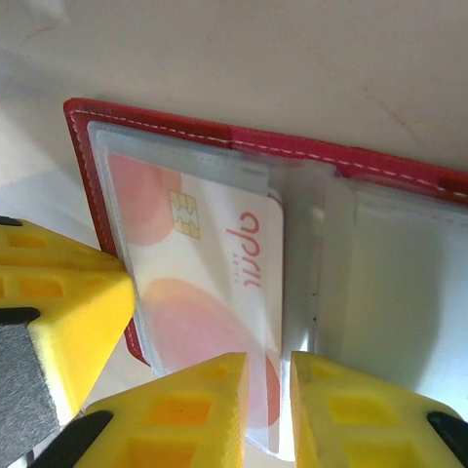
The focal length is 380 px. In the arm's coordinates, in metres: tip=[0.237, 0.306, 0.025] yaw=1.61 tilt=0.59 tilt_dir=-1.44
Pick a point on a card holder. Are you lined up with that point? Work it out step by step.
Card holder: at (425, 277)
Spot straight below the gripper: (281, 356)
Offset right in the image ≈ 0.028 m
Offset up in the image ≈ 0.034 m
Image right, in the arm's axes = (cos(yaw), sin(yaw)) = (cos(1.61), sin(1.61)) = (-0.039, 0.999)
Image up, in the arm's axes = (-sin(yaw), cos(yaw)) = (-0.999, -0.039)
Move = offset right × image right + offset up × image up = 0.028 × (-0.039, 0.999) + 0.034 × (-0.999, -0.039) = (-0.035, 0.027) m
Target = tip + move = (0.237, 0.306) + (-0.035, 0.027) = (0.202, 0.333) m
Distance to move = √((-0.035)² + 0.027²) = 0.044 m
Lined up (within 0.02 m)? 0.044 ≥ 0.02, so no
